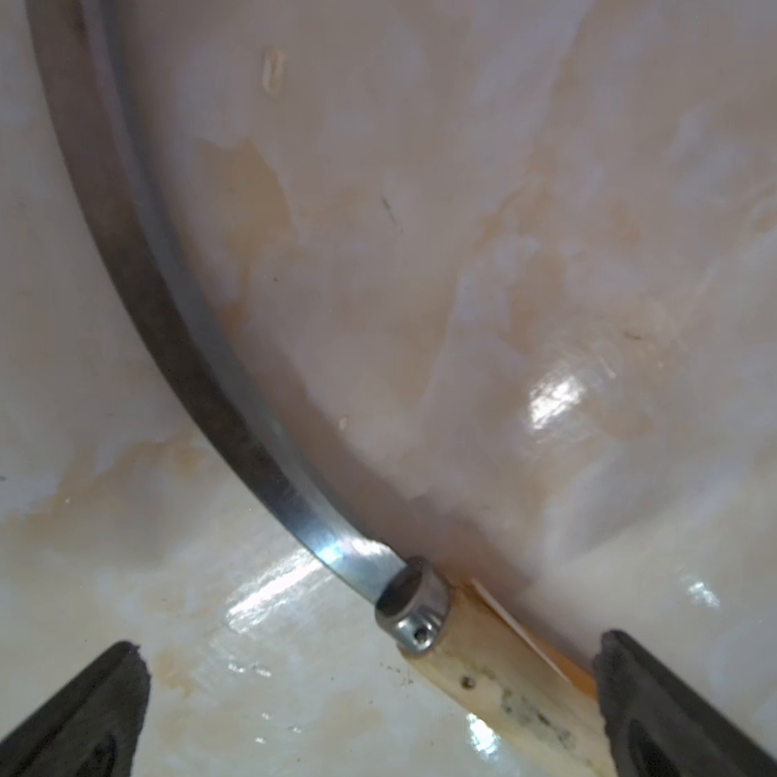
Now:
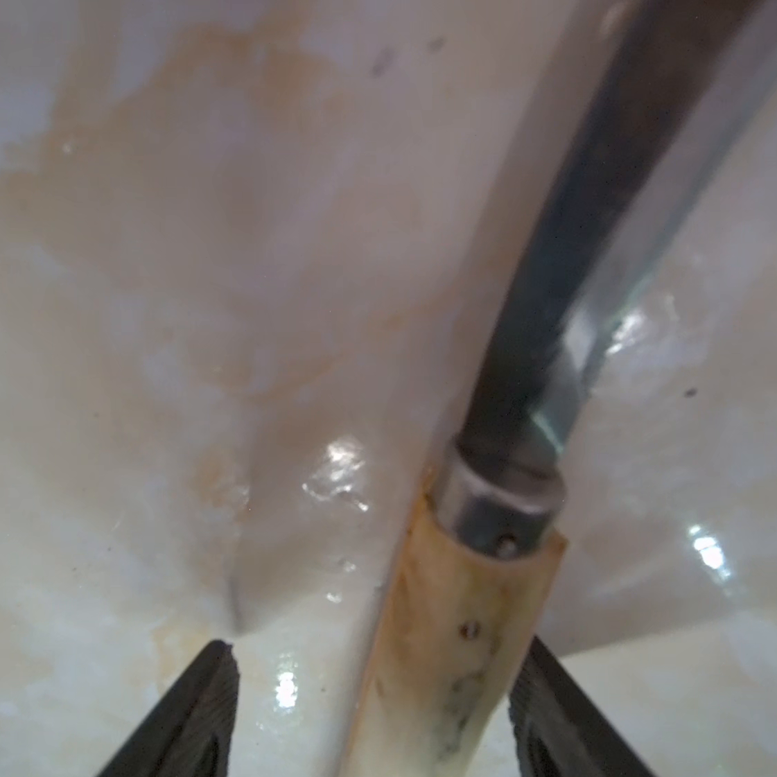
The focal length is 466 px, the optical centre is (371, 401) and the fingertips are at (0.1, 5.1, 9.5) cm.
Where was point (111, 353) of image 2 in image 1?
[95, 602]
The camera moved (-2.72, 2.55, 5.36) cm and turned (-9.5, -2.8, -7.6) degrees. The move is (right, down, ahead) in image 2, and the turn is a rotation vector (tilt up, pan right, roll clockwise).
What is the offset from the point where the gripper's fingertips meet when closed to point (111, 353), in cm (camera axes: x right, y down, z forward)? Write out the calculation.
In image 1: (95, 602)
Lens distortion: small, but non-square pixels can throw off triangulation
Depth ≈ 7.6 cm
Right of the camera = (x - centre x) · depth / focal length = (111 - 371) · 7.6 / 466 = -4.2 cm
Down from the camera = (y - centre y) · depth / focal length = (353 - 401) · 7.6 / 466 = -0.8 cm
From the fingertips = (right, down, depth) - fingertips = (-4.2, -0.8, 7.6) - (0.1, 5.1, 9.5) = (-4.3, -5.9, -1.9) cm
Would the fingertips close on that exact spot? no
